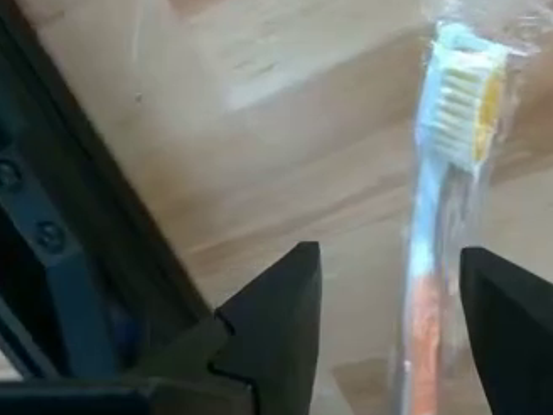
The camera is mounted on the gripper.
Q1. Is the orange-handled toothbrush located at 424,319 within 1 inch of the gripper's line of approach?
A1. no

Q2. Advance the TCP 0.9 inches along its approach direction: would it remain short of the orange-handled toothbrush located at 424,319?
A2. yes

